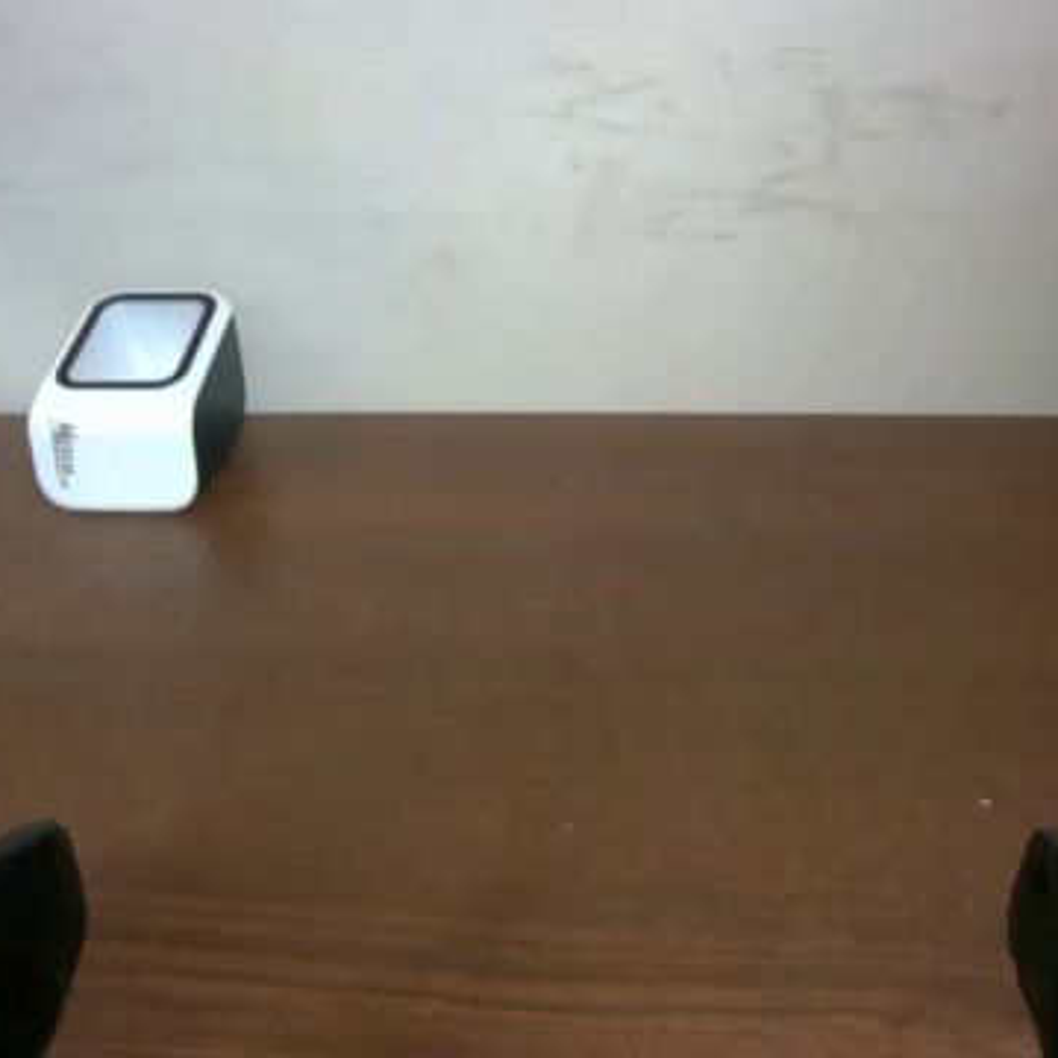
**Question:** pos of the scanner relative to cam, x right, y up, z backward, in millimetres
**Answer:** (-209, 67, -499)

